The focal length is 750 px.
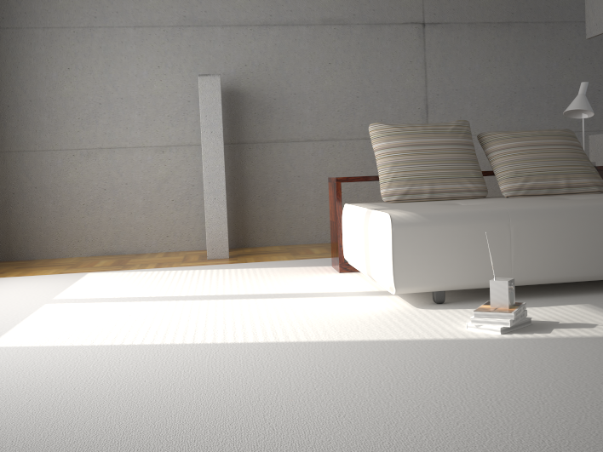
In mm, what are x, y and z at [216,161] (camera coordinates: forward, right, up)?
(6916, -771, 593)

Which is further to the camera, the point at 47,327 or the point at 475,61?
the point at 475,61

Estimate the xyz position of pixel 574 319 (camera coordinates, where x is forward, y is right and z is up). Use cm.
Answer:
(358, 132, -45)

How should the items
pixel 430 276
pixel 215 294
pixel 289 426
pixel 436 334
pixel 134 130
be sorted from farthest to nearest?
pixel 134 130
pixel 215 294
pixel 430 276
pixel 436 334
pixel 289 426

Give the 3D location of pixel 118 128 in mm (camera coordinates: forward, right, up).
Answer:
(7736, -1851, 989)

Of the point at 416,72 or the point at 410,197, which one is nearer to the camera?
the point at 410,197

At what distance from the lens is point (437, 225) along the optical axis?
4050mm

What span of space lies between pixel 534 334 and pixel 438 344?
46 centimetres

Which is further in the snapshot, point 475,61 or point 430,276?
point 475,61

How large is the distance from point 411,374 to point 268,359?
646mm

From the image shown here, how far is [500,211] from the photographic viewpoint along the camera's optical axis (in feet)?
13.5

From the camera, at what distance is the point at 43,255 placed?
774cm

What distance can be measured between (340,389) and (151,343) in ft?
4.04

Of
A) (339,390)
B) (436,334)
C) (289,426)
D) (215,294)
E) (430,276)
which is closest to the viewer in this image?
(289,426)

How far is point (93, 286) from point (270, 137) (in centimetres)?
294

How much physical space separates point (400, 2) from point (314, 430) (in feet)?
21.4

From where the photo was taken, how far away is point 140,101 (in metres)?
7.74

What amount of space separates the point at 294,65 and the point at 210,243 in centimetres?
219

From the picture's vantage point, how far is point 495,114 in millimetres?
8130

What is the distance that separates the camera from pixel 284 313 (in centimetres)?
413

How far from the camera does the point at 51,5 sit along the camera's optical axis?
24.9 ft

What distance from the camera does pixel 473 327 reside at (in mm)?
3463

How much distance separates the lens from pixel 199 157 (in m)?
7.84
